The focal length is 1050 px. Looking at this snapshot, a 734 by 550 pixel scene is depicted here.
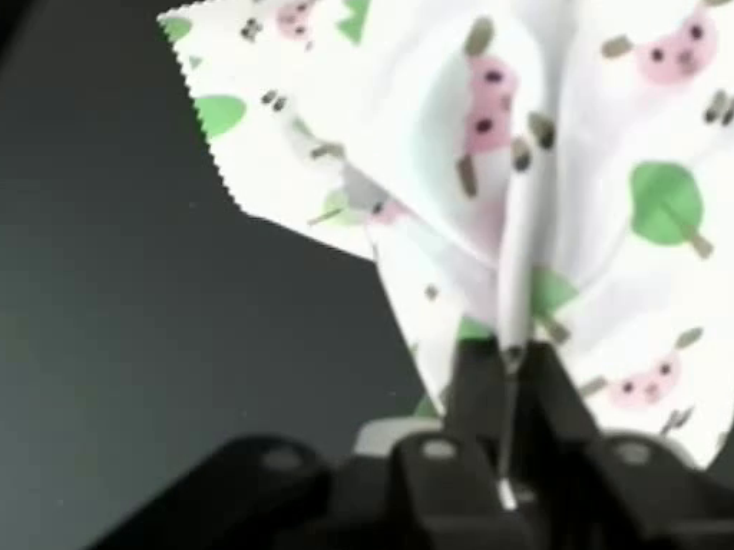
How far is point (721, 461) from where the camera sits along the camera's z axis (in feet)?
1.102

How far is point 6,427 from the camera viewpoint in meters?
0.401

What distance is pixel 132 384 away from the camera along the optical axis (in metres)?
0.374

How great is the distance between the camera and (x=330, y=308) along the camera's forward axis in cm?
33.8

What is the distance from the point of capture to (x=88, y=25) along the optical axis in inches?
11.94

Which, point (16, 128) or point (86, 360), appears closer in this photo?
point (16, 128)

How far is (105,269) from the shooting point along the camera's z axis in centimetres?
35.0

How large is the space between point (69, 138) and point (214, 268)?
0.061 metres

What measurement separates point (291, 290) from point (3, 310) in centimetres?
11.0

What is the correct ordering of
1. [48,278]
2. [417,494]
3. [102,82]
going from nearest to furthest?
[417,494], [102,82], [48,278]

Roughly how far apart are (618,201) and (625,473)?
0.167 ft

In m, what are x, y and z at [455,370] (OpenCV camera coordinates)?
(0.013, 0.014, 0.156)

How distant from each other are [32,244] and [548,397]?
0.247 m

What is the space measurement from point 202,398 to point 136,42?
0.131m

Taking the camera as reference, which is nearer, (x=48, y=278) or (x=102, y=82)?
(x=102, y=82)

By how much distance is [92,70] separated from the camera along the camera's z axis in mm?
311

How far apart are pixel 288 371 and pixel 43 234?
94 millimetres

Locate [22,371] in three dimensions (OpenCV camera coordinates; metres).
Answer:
(-0.128, 0.036, 0.383)

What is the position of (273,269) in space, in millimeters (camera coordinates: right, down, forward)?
(-30, -2, 335)

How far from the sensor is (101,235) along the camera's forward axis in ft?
1.125

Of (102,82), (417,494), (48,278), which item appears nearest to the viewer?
(417,494)

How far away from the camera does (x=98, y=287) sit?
0.354 m
